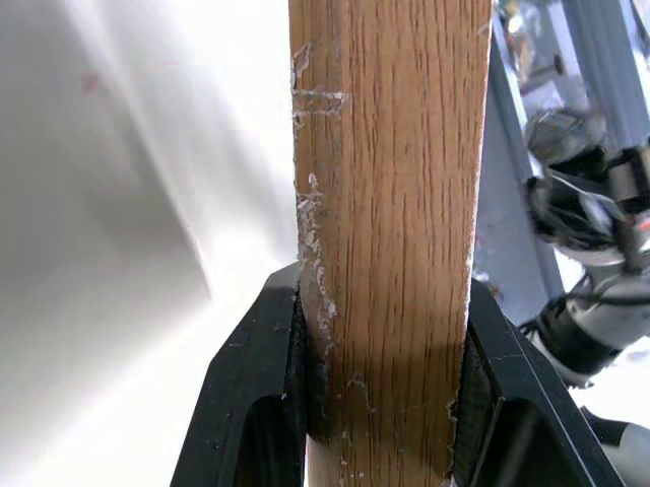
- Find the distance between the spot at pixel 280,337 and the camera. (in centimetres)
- ~6.4 centimetres
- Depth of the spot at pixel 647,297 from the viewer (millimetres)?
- ~272 millimetres
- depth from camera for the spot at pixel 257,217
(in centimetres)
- ~24.3 centimetres
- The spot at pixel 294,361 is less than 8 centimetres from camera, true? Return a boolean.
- true
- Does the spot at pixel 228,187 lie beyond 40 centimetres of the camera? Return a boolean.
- false
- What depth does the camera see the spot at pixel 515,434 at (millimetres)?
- ~58 millimetres
